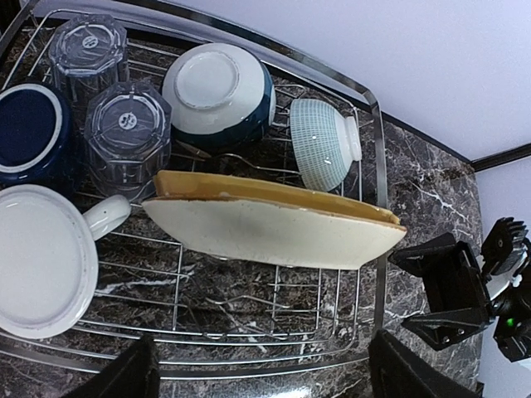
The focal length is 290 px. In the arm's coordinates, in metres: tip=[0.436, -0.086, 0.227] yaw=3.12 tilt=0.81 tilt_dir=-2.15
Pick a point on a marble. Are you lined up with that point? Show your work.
Marble: at (172, 289)
Spot straight below the gripper: (164, 297)
Offset right in the image: about 0.009 m
Offset up in the image: about 0.009 m
Image right, in the arm's axes = (cos(yaw), sin(yaw)) = (cos(3.12), sin(3.12)) = (-1.000, 0.022)
Image up, in the arm's axes = (-sin(yaw), cos(yaw)) = (-0.022, -1.000)
Move = offset right * image right + offset up * image up = 0.009 * (-1.000, 0.022) + 0.009 * (-0.022, -1.000) = (-0.009, -0.009) m
Goal = tip + move = (0.436, -0.086) + (-0.009, -0.009) = (0.427, -0.095) m
Distance to move = sqrt((-0.009)^2 + (-0.009)^2) = 0.013 m
Lined up (within 0.02 m)? 0.013 < 0.02, so yes
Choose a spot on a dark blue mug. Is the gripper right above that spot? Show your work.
Dark blue mug: at (41, 147)
Spot straight below the gripper: (164, 297)
Offset right in the image: about -0.112 m
Offset up in the image: about 0.105 m
Image right, in the arm's axes = (cos(yaw), sin(yaw)) = (cos(3.12), sin(3.12)) = (-1.000, 0.022)
Image up, in the arm's axes = (-sin(yaw), cos(yaw)) = (-0.022, -1.000)
Move = offset right * image right + offset up * image up = -0.112 * (-1.000, 0.022) + 0.105 * (-0.022, -1.000) = (0.110, -0.107) m
Goal = tip + move = (0.436, -0.086) + (0.110, -0.107) = (0.546, -0.193) m
Distance to move = sqrt(0.110^2 + (-0.107)^2) = 0.153 m
Lined up (within 0.02 m)? 0.153 >= 0.02, so no
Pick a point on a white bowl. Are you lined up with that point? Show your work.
White bowl: at (325, 137)
Spot straight below the gripper: (164, 297)
Offset right in the image: about 0.122 m
Offset up in the image: about 0.152 m
Image right, in the arm's axes = (cos(yaw), sin(yaw)) = (cos(3.12), sin(3.12)) = (-1.000, 0.022)
Image up, in the arm's axes = (-sin(yaw), cos(yaw)) = (-0.022, -1.000)
Move = offset right * image right + offset up * image up = 0.122 * (-1.000, 0.022) + 0.152 * (-0.022, -1.000) = (-0.125, -0.149) m
Goal = tip + move = (0.436, -0.086) + (-0.125, -0.149) = (0.311, -0.235) m
Distance to move = sqrt((-0.125)^2 + (-0.149)^2) = 0.194 m
Lined up (within 0.02 m)? 0.194 >= 0.02, so no
